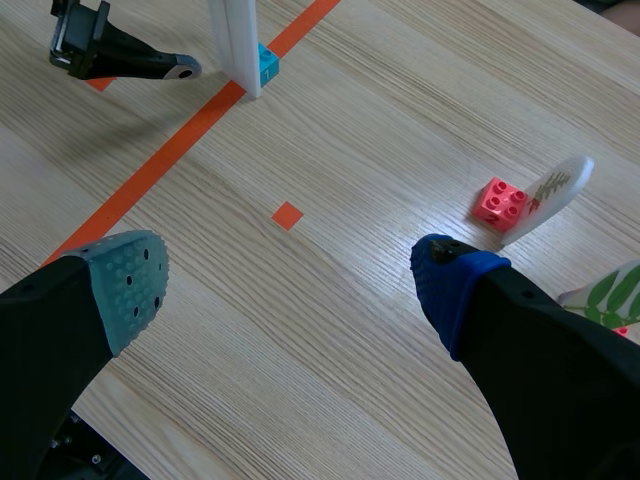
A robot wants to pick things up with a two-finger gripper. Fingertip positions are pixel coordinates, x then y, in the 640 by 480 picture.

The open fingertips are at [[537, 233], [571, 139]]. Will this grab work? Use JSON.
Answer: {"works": true}

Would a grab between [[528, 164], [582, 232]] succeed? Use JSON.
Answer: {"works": true}

